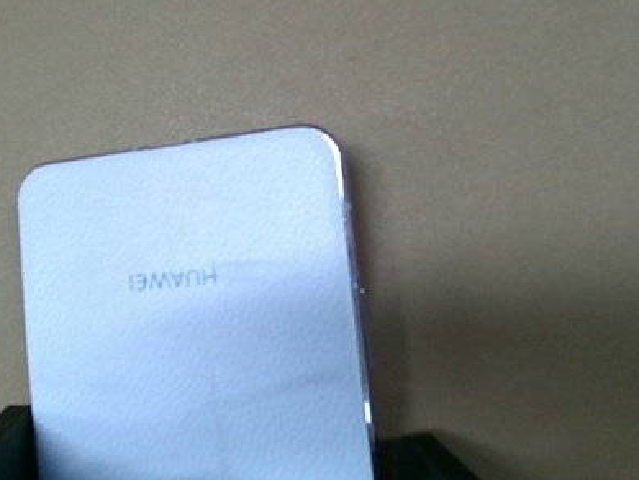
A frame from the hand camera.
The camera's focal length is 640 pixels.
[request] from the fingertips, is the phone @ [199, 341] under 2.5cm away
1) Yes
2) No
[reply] 2
